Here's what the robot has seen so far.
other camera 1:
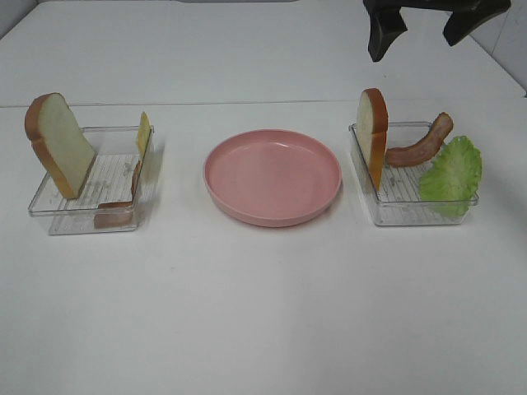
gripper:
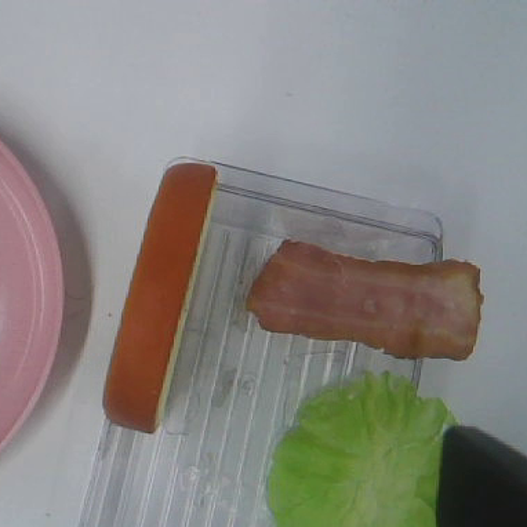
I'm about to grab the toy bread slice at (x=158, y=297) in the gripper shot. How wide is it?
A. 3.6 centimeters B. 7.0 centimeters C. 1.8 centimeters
C
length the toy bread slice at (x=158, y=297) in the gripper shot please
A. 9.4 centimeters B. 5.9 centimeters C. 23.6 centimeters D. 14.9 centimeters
A
